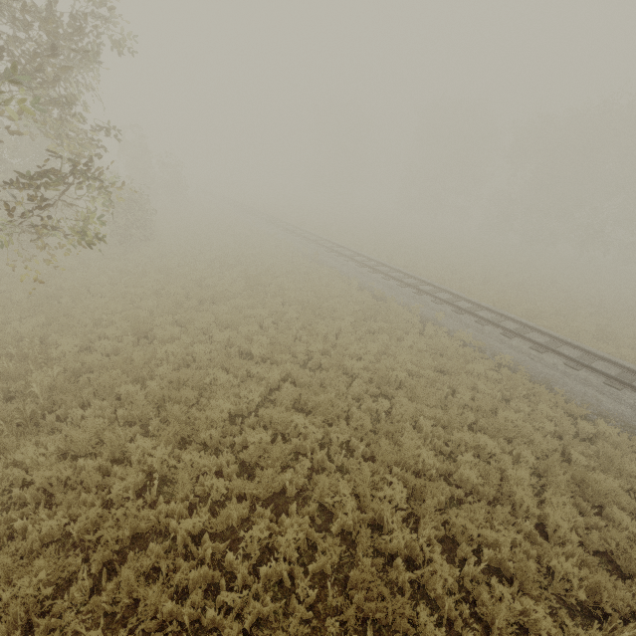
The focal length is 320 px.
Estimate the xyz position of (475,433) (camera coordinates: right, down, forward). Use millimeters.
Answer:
(4273, 3137, 8666)

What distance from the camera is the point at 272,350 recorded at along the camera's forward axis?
1053 centimetres

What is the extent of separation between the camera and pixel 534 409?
31.5ft

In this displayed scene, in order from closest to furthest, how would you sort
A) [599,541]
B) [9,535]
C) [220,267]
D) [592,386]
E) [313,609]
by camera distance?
[313,609] < [9,535] < [599,541] < [592,386] < [220,267]

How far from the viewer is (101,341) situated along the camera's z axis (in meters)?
9.46

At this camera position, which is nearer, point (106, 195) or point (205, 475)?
point (205, 475)

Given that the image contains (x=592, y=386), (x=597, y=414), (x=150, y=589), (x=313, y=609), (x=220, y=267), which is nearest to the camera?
(x=150, y=589)

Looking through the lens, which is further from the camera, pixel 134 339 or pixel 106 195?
pixel 134 339

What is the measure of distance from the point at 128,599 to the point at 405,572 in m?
4.18

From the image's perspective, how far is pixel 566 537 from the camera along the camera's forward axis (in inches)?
230

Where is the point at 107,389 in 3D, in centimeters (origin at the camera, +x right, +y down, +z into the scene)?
(-513, 175, 778)

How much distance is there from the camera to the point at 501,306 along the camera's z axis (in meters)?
17.2

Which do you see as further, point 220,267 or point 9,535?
point 220,267

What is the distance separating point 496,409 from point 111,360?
11401 mm

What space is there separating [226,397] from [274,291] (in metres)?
8.22

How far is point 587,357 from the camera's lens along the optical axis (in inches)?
487

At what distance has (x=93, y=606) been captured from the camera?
14.3 feet

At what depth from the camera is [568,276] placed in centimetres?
2760
